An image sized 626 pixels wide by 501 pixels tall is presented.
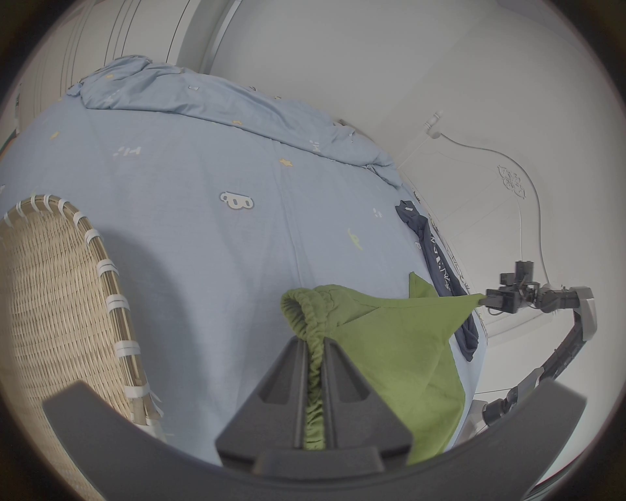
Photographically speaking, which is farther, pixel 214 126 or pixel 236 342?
pixel 214 126

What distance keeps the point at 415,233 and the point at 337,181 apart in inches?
15.36

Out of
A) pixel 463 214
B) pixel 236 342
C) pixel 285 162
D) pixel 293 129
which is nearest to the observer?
pixel 236 342

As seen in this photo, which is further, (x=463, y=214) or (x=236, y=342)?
(x=463, y=214)

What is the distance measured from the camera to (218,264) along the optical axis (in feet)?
0.577

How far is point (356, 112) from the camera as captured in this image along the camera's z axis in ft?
4.110

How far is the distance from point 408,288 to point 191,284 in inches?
16.47

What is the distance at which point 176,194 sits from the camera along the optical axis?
0.185 metres

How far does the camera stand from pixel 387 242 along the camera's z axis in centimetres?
42.3

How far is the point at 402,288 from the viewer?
1.157 ft

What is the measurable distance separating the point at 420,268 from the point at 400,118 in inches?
57.35

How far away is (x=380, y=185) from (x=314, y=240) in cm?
57.3

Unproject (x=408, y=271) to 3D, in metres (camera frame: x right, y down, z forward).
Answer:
(0.249, 0.055, 0.409)

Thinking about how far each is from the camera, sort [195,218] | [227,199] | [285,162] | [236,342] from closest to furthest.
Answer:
[236,342] → [195,218] → [227,199] → [285,162]

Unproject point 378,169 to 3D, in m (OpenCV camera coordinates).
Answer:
(0.316, -0.397, 0.748)

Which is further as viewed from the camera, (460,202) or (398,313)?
(460,202)

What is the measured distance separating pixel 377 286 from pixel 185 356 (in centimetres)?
30.5

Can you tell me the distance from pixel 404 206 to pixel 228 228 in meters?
0.729

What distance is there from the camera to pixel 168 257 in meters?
0.146

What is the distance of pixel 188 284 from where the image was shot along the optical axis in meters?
0.147

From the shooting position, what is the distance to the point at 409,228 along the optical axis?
0.596m

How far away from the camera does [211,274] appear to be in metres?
0.166

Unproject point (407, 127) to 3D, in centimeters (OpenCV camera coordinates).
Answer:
(77.4, -101.6, 108.7)
